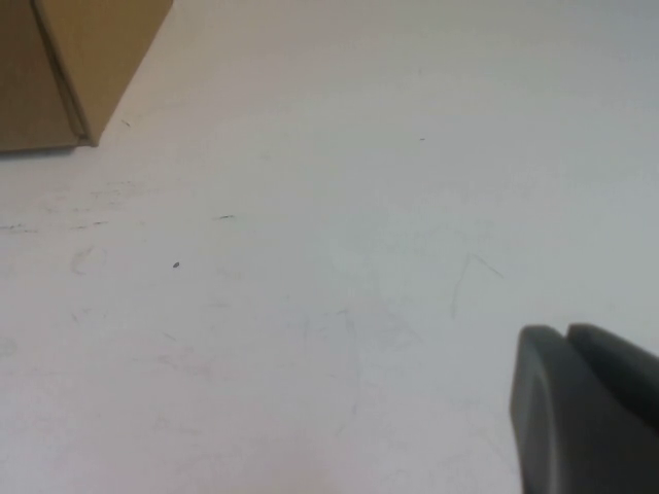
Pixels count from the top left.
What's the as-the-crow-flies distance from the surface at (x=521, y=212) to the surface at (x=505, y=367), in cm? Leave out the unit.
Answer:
11.6
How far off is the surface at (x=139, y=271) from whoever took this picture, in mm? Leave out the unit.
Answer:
352
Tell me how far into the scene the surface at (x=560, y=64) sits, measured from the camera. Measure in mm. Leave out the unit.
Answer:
493
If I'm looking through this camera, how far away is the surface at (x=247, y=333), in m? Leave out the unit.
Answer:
0.306
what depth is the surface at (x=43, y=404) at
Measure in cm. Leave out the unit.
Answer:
28.6
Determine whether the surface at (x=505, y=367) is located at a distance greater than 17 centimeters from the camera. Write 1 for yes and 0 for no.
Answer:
1
